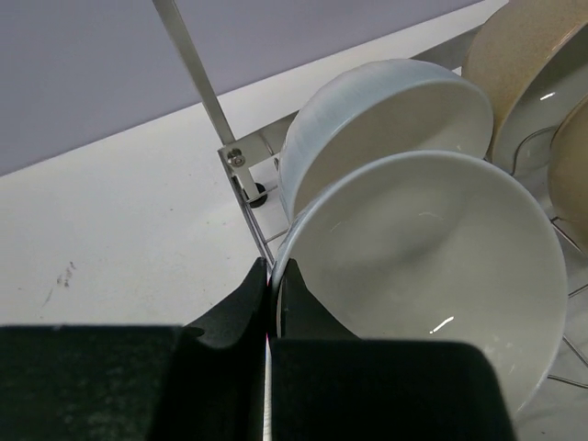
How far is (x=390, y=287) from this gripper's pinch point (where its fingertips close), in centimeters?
5.7

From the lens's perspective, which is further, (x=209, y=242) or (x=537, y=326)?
(x=209, y=242)

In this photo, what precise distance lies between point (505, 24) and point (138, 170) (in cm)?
33.4

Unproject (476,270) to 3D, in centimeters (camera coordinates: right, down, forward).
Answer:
(8.3, 2.1, 16.1)

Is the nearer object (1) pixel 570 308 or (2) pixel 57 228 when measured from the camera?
(1) pixel 570 308

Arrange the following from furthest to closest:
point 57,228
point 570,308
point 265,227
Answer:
point 57,228 > point 265,227 > point 570,308

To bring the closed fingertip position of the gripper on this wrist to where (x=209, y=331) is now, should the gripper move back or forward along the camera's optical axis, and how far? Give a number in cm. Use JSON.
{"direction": "back", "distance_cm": 7.4}

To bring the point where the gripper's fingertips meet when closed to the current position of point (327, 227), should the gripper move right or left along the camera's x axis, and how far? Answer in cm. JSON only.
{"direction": "right", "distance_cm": 2.0}

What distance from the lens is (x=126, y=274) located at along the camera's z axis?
30.9 cm

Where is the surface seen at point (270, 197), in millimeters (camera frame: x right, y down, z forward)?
(-19, -22, 318)

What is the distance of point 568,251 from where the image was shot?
0.793ft

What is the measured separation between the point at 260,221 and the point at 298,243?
16.9 centimetres

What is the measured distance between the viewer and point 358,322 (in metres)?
0.17

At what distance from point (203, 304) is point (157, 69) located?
9.74 inches

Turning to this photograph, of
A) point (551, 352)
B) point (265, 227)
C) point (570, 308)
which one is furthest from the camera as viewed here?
point (265, 227)

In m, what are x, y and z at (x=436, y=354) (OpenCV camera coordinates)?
(0.013, 0.012, 0.033)

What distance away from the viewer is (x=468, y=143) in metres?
0.20

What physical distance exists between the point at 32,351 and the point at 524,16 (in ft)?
0.79

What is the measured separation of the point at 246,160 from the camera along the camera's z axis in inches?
10.68

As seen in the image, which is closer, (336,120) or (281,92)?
(336,120)

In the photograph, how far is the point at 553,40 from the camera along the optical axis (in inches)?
6.55

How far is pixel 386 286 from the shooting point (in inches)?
6.64

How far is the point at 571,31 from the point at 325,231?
145 millimetres

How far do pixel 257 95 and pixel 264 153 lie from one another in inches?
6.02

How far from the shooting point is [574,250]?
0.24 metres

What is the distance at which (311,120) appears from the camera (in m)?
0.17

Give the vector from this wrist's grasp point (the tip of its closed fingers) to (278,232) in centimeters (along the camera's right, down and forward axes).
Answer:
(-0.6, -0.9, 14.8)
